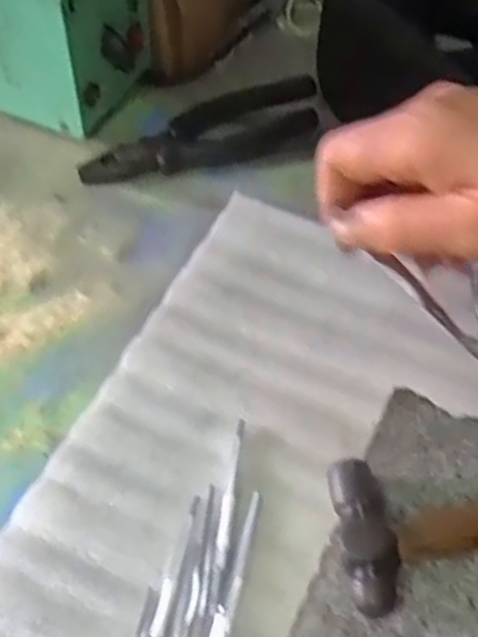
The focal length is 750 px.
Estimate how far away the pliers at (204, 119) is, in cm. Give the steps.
Opposite edges: (77, 168), (320, 126)
Physical span parallel to the image plane ≈ 16.3 cm
Apparent span = sqrt((320 - 77)^2 + (168 - 126)^2) = 247 px
Depth = focal length * physical span / apparent span = 750 * 16.3 / 247 = 49.5 cm
